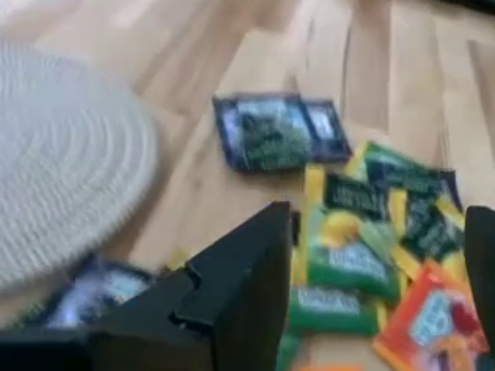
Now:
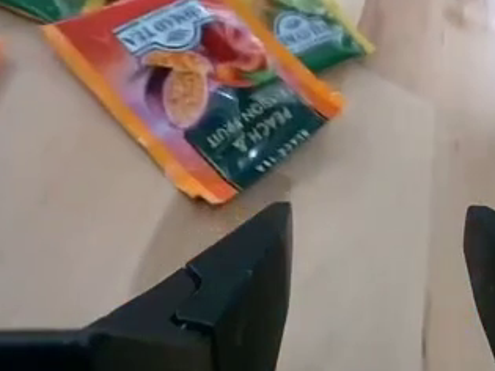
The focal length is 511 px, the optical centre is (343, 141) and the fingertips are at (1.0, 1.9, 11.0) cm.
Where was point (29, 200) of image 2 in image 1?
out of view
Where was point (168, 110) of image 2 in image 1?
out of view
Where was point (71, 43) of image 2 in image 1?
[389, 350]
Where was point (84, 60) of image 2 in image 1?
[400, 360]
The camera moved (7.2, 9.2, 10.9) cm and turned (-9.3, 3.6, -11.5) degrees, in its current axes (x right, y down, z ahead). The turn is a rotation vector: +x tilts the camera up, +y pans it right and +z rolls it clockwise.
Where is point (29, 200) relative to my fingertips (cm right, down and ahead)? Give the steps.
Match in image 1: out of view, so can't triangulate
Estimated depth ~ 12.2 cm
Right of the camera = (x - centre x) * depth / focal length = (29 - 343) * 12.2 / 511 = -7.5 cm
Down from the camera = (y - centre y) * depth / focal length = (200 - 141) * 12.2 / 511 = 1.4 cm
Offset = (right, down, depth) - fingertips = (-7.5, 1.4, 12.2) - (1.0, 1.9, 11.0) = (-8.5, -0.5, 1.2) cm
Is that point where the fingertips would close? no
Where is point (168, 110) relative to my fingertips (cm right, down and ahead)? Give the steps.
Match in image 1: out of view, so can't triangulate
Estimated depth ~ 15.4 cm
Right of the camera = (x - centre x) * depth / focal length = (168 - 343) * 15.4 / 511 = -5.3 cm
Down from the camera = (y - centre y) * depth / focal length = (110 - 141) * 15.4 / 511 = -0.9 cm
Offset = (right, down, depth) - fingertips = (-5.3, -0.9, 15.4) - (1.0, 1.9, 11.0) = (-6.3, -2.8, 4.4) cm
Is that point where the fingertips would close? no
